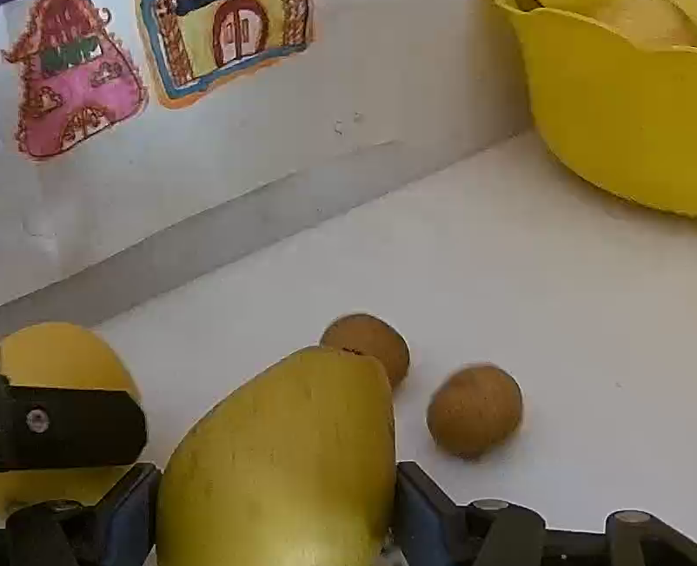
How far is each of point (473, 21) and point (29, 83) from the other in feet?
0.787

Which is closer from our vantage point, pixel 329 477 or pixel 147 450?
pixel 329 477

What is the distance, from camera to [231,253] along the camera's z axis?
10.90 inches

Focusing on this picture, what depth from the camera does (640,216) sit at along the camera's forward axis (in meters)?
0.296

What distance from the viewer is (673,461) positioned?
0.176 meters

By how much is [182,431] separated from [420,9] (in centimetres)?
23.0

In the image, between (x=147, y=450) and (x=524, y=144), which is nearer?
(x=147, y=450)

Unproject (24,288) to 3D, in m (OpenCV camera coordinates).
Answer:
(-0.113, 0.001, 0.208)

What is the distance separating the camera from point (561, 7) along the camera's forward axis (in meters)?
0.352

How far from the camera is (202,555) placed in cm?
10.5

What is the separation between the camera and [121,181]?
8.75 inches

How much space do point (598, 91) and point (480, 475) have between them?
0.175m

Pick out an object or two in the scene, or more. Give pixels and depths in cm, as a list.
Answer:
- lemon (60, 365): 15.4 cm
- yellow scalloped bowl (667, 129): 24.8 cm
- yellow-green pear (282, 496): 10.8 cm

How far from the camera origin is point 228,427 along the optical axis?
11.9 centimetres

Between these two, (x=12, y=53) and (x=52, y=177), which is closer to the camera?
(x=12, y=53)

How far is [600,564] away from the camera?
0.083 meters

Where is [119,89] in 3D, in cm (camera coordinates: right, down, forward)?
(-7.8, -6.8, 20.8)

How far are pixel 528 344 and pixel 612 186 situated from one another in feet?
0.378
